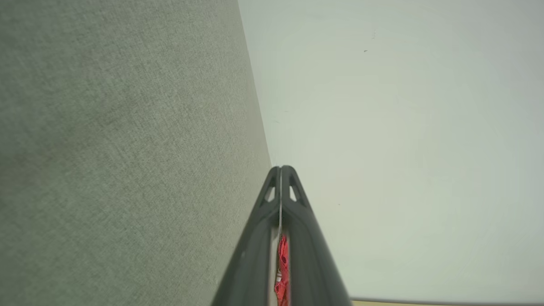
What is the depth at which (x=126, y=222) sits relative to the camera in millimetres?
159

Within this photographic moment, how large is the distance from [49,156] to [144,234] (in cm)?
8.7

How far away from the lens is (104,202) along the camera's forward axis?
0.472 ft

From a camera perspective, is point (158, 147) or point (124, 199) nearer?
point (124, 199)

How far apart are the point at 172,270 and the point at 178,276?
12 mm

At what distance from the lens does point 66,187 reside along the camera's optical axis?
0.404 feet

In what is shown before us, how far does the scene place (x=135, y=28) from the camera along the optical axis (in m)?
0.167

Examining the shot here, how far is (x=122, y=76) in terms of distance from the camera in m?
0.160

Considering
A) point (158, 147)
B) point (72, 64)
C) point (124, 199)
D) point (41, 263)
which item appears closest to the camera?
point (41, 263)

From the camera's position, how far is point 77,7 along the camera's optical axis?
0.434ft

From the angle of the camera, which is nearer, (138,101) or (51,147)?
(51,147)

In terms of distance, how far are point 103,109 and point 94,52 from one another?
0.036 m

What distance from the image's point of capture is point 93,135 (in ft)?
0.458

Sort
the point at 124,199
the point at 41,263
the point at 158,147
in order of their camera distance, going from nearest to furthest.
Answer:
1. the point at 41,263
2. the point at 124,199
3. the point at 158,147

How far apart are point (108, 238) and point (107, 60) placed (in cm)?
12.1

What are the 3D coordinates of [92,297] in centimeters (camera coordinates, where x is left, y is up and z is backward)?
(11.5, -9.2, -13.0)

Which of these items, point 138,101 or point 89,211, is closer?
point 89,211

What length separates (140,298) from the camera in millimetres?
164

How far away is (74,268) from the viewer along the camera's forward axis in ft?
0.404

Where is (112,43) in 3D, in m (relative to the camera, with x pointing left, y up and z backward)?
(0.110, 0.076, -0.153)

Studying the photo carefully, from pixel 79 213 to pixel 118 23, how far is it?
130 millimetres

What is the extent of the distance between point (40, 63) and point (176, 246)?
0.544ft

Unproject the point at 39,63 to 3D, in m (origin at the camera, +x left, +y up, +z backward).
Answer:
(0.122, 0.047, -0.113)
